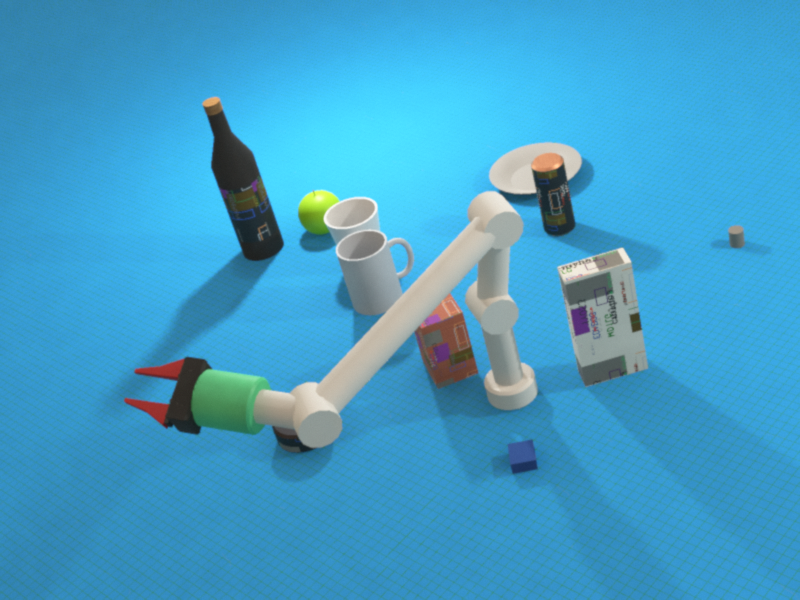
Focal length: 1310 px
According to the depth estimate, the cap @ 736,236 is 2.0 m from the camera.
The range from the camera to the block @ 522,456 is 1.7 m.
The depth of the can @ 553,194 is 2.1 m.
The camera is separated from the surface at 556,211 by 2.1 m.
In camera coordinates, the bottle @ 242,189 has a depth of 2.2 m.
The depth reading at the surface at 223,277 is 2.3 m.
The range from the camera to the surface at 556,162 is 2.1 m.
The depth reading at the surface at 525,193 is 2.2 m.
